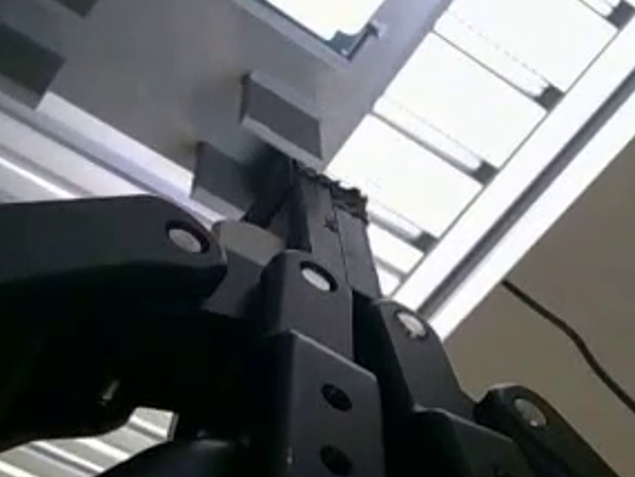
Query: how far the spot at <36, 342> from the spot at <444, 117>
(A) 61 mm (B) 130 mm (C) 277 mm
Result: (C)
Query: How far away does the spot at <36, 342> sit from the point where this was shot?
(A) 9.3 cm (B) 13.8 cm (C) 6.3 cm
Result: (A)
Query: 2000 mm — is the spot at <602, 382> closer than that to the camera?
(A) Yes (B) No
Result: (A)
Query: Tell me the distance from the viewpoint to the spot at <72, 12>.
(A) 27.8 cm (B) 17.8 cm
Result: (A)
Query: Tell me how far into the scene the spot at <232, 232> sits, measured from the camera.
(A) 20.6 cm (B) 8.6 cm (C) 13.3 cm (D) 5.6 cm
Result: (C)
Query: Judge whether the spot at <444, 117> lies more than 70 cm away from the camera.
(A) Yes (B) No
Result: (B)
